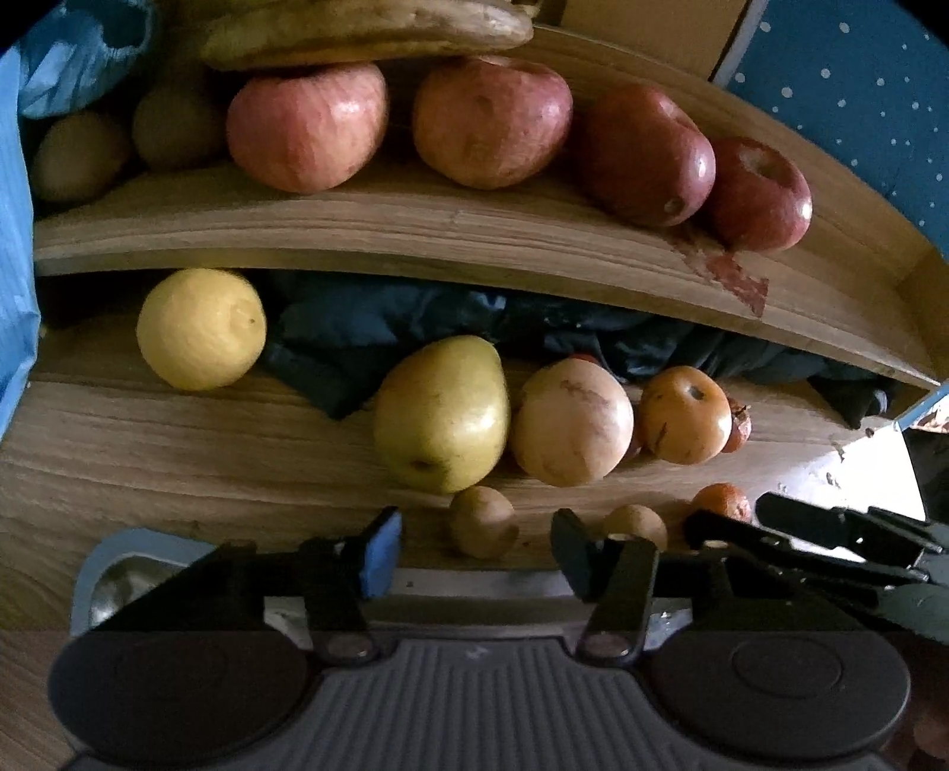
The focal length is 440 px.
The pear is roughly 49 millimeters across.
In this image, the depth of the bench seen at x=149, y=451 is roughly 160 millimeters.
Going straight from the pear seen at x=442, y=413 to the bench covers 142 millimeters.
